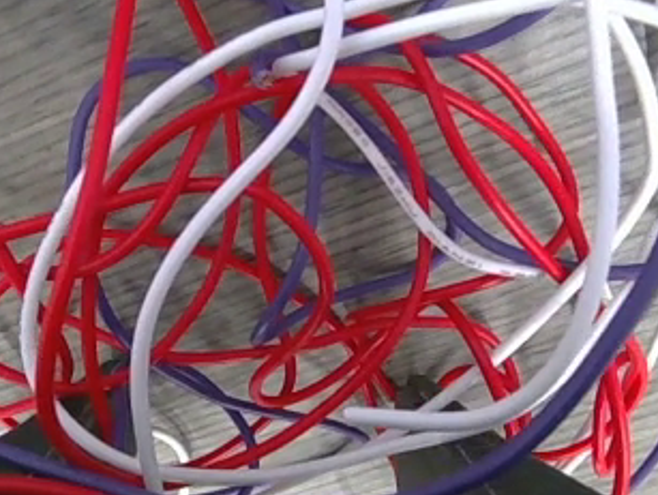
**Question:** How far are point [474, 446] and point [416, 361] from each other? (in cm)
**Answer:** 4.4cm

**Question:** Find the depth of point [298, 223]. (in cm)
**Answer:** 11.2cm

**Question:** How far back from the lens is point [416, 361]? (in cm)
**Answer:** 15.2cm

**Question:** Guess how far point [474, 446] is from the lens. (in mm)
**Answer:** 108mm

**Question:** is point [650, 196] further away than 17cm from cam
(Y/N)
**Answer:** N

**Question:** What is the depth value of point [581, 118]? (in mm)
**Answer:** 127mm

